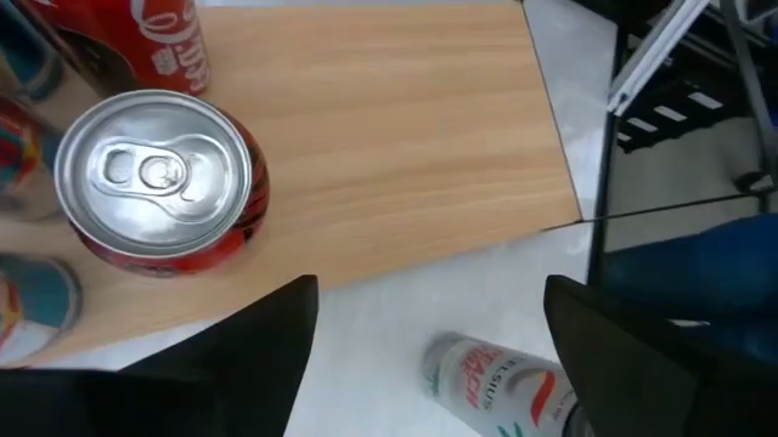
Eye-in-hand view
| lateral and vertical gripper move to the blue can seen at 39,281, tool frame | 16.8 cm to the left / 2.8 cm down |
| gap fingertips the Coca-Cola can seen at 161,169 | 9.0 cm |
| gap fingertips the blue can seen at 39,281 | 17.9 cm |
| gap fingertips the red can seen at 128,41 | 15.6 cm |
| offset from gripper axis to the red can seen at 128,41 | 11.7 cm to the left / 7.0 cm up |
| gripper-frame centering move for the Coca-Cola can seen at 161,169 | 8.2 cm to the left / 2.9 cm up |
